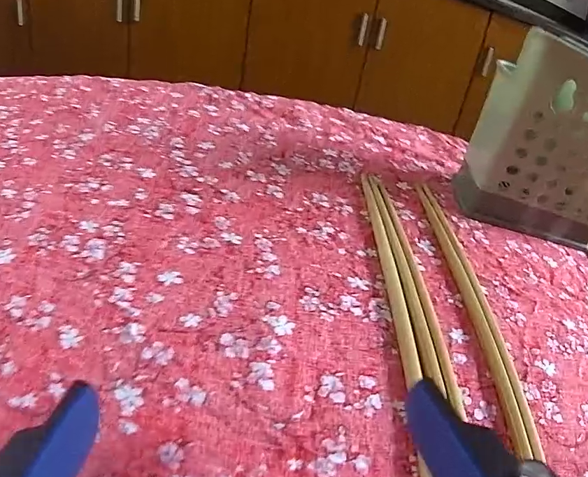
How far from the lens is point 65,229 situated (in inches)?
8.34

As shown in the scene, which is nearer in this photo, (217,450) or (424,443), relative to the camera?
(424,443)

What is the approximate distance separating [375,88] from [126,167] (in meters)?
1.270

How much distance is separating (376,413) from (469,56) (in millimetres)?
1438

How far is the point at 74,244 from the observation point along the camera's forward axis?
8.05 inches

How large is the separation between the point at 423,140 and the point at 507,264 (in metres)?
0.162

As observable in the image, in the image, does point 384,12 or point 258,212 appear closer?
point 258,212

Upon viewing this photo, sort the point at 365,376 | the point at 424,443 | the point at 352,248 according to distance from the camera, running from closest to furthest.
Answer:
the point at 424,443 < the point at 365,376 < the point at 352,248

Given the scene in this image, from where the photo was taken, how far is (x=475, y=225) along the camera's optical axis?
11.54 inches

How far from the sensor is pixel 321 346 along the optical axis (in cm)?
18.7

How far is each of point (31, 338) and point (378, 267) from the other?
180 millimetres

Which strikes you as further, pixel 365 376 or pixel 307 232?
pixel 307 232

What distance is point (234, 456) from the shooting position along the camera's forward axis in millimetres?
140

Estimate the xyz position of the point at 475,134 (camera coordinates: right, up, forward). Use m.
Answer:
(0.139, 0.081, 0.302)

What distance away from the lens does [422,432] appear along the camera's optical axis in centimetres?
9.8

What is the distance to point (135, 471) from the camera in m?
0.127

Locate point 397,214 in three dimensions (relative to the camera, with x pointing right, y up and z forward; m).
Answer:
(0.069, 0.016, 0.280)

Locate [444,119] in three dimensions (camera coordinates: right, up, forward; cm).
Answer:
(54.6, 43.5, 144.9)

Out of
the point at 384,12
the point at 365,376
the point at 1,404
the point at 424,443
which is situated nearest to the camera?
the point at 424,443

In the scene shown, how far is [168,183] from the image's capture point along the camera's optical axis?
0.260 metres

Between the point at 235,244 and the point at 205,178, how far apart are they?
65 millimetres

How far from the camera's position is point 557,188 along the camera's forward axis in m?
0.275

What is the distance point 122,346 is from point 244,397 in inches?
2.18
